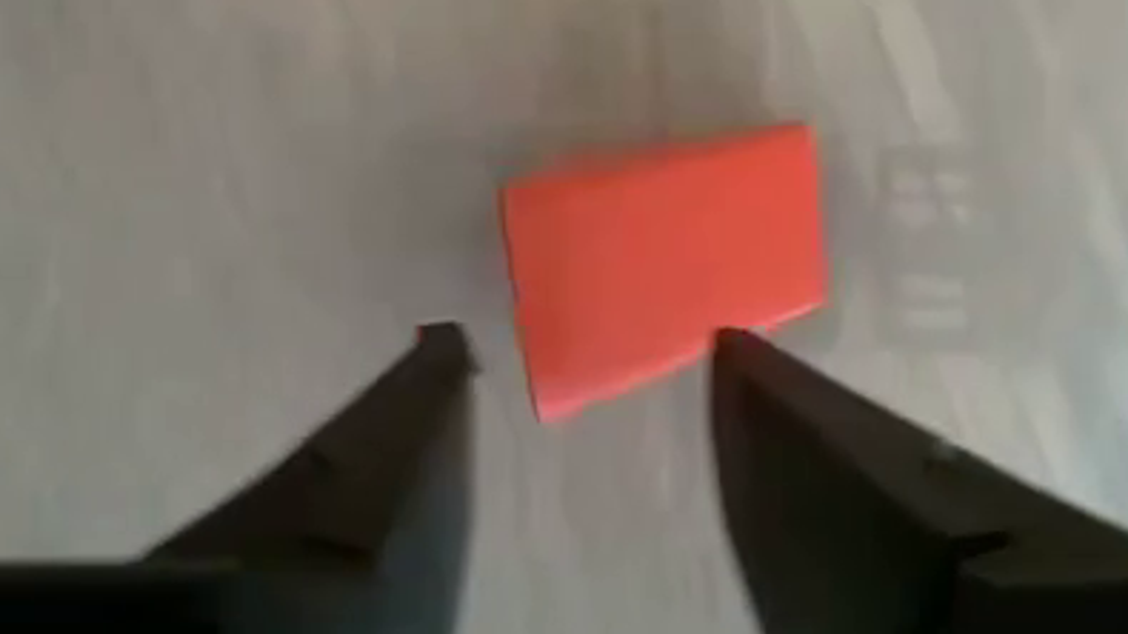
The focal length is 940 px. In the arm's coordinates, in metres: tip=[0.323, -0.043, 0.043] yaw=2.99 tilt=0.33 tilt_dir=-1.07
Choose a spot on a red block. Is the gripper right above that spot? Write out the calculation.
Red block: pixel (658, 238)
Spot straight below the gripper: (593, 354)
Error right in the picture ≈ 0.008 m
Error up in the picture ≈ 0.014 m
Picture right, in the arm's axes = (cos(yaw), sin(yaw)) = (cos(2.99), sin(2.99)) = (-0.989, 0.151)
Picture up, in the arm's axes = (-sin(yaw), cos(yaw)) = (-0.151, -0.989)
Move = error right × picture right + error up × picture up = 0.008 × (-0.989, 0.151) + 0.014 × (-0.151, -0.989) = (-0.010, -0.013) m
New position = tip + move = (0.323, -0.043) + (-0.010, -0.013) = (0.313, -0.056) m
Length of the move = √((-0.010)² + (-0.013)²) = 0.016 m
Lined up (within 0.02 m)? 0.016 < 0.02, so yes
